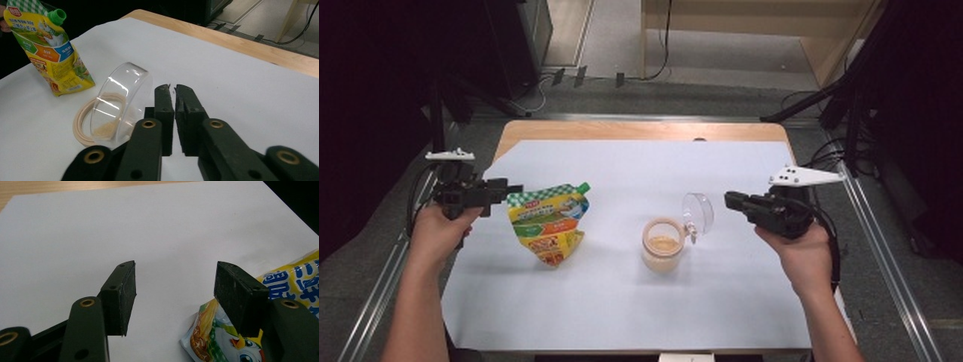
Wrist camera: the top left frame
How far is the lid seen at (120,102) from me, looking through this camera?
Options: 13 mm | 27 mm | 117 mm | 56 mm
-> 117 mm
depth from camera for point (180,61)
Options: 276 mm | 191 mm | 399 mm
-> 399 mm
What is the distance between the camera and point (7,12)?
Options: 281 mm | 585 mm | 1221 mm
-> 281 mm
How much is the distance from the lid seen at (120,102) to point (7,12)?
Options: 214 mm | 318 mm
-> 318 mm
